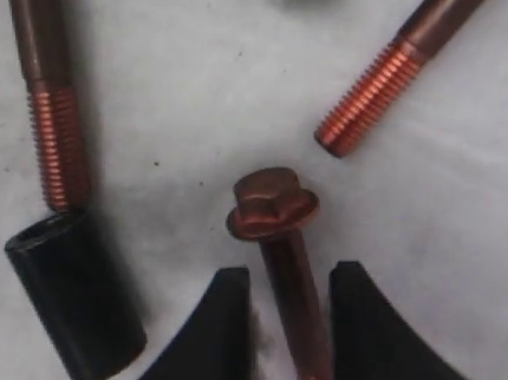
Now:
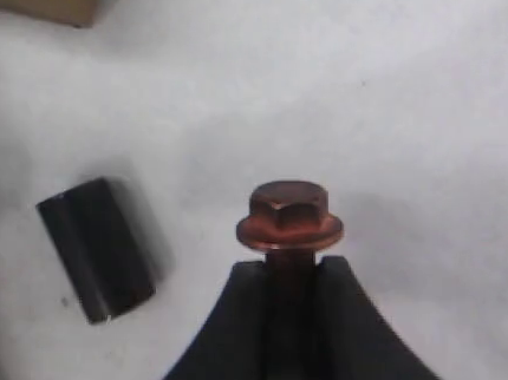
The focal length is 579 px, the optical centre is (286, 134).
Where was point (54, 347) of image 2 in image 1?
[118, 33]
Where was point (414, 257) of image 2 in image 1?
out of view
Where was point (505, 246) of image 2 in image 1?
out of view
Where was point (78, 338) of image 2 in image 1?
[155, 31]
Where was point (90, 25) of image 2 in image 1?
out of view
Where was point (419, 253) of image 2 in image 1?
out of view
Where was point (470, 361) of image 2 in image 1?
out of view
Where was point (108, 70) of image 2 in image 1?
out of view
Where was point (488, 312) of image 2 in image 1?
out of view
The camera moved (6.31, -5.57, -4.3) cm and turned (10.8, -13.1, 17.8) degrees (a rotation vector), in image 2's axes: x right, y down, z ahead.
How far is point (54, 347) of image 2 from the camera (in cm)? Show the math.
Same point in image 1: (118, 33)
Lens distortion: small
Corrected for the turn = (118, 33) rotated by (-10.8, 13.1, -17.8) degrees = (249, 177)
Disparity in x = 249 - 54 = 195 px
Pixels from centre = 249 - 286 = -37 px
Depth = (focal length * move right - pixels from centre * move ahead) / disparity = (579 * 6.31 - (-37) * (-4.3)) / 195 = (3653.49 - 159.1) / 195 = 3494.39 / 195 = 17.9 cm
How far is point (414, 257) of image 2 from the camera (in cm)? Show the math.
Same point in image 1: out of view, so can't triangulate
Estimated depth ~ 16.9 cm
